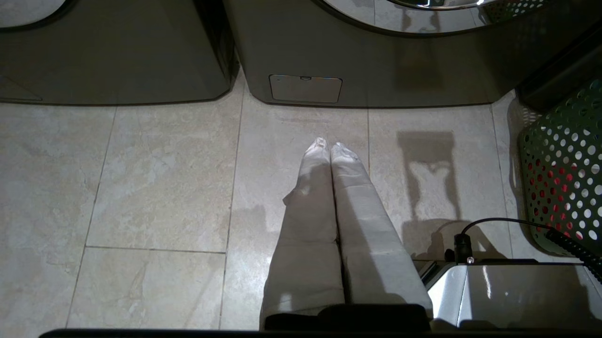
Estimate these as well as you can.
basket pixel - <564, 159>
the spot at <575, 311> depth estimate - 45 cm
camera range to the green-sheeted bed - not in this picture
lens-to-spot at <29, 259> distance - 70 cm
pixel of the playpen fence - not in view
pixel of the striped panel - not in the image
